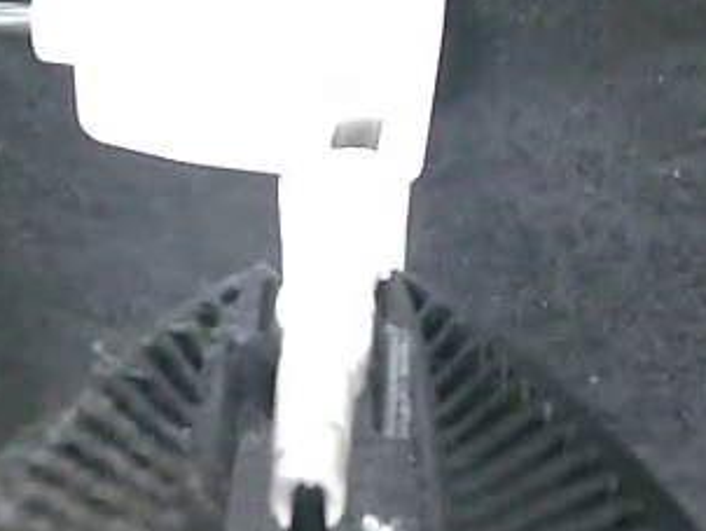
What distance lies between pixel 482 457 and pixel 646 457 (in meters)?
0.115

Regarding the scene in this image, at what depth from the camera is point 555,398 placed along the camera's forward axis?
106 mm

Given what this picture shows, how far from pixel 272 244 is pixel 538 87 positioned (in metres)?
0.053

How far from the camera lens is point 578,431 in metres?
0.101

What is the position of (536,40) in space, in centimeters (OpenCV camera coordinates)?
(2.7, -3.3, 15.2)

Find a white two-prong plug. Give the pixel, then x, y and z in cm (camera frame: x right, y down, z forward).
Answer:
(337, 270), at (-0.2, 0.1, 12.5)

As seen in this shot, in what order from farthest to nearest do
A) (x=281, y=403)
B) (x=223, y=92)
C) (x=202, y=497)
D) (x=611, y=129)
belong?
(x=611, y=129), (x=223, y=92), (x=281, y=403), (x=202, y=497)

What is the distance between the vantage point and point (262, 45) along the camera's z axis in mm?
135

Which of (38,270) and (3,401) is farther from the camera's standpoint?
(3,401)

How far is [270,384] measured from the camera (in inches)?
4.67

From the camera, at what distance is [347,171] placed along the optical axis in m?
0.126

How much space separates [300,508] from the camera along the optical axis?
4.41 inches

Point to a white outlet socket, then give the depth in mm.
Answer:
[244,50], 136 mm

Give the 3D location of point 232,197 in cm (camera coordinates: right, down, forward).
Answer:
(-2.0, -1.1, 17.4)

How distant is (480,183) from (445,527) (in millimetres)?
85

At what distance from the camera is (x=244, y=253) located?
18.1 centimetres

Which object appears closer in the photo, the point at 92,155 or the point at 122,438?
the point at 122,438

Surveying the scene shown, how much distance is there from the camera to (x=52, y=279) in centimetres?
18.8

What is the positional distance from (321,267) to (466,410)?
0.028 metres
